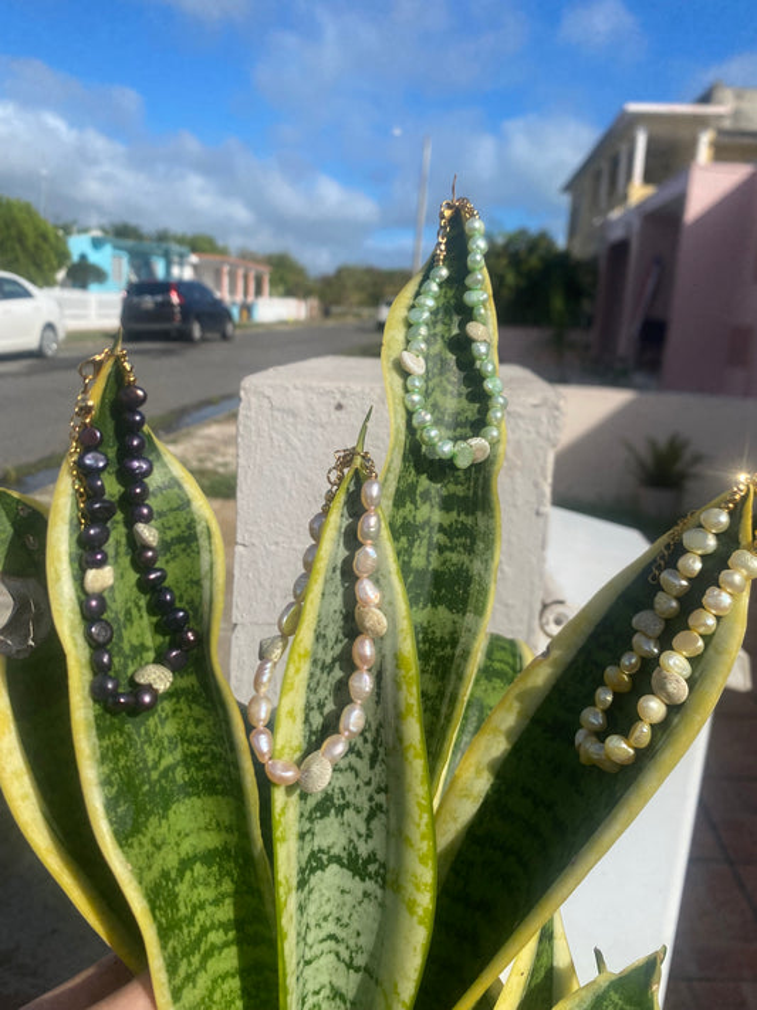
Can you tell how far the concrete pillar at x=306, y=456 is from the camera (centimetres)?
126.1 cm.
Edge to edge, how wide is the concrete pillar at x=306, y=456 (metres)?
0.360 m.
